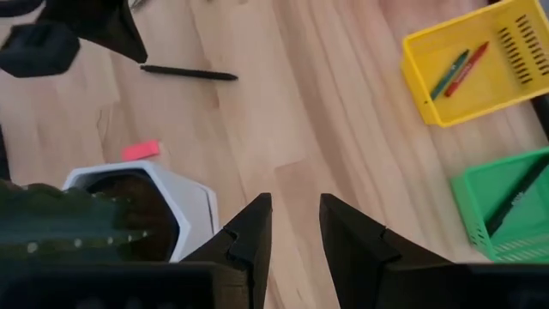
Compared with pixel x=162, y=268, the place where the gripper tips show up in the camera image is higher.
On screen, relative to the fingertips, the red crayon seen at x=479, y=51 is higher.
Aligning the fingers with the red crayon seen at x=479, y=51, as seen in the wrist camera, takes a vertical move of 57 millimeters up.
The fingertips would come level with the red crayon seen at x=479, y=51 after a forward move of 288 millimeters.
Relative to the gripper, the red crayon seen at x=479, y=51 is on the right.
